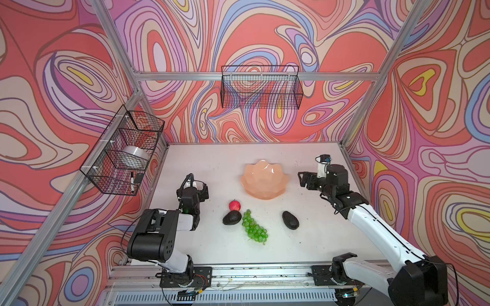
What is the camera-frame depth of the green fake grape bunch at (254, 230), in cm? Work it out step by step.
Edge pixels: (242, 218), (265, 241)
Physical size ≈ 14.3 cm
Size in the image = √((265 - 242)² + (241 - 218)²) = 33 px
Focal length ≈ 190 px
Depth = focal length · physical size / size in the image = 190 · 14.3 / 33 = 82.3 cm
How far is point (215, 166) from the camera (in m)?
1.117
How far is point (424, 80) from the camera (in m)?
0.709
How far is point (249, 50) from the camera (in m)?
0.863
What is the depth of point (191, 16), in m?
0.758
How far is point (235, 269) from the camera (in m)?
0.775
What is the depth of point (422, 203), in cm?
71.2
